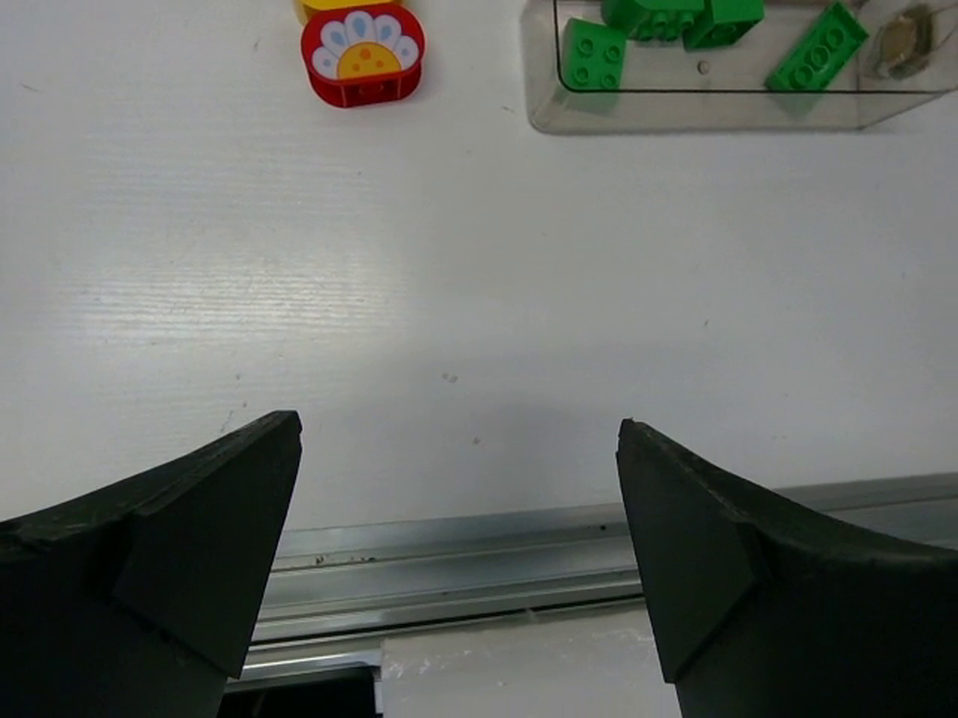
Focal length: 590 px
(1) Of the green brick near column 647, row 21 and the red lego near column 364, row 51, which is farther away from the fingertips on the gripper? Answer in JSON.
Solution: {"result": "green brick"}
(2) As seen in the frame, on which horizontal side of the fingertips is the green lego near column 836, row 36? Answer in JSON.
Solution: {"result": "right"}
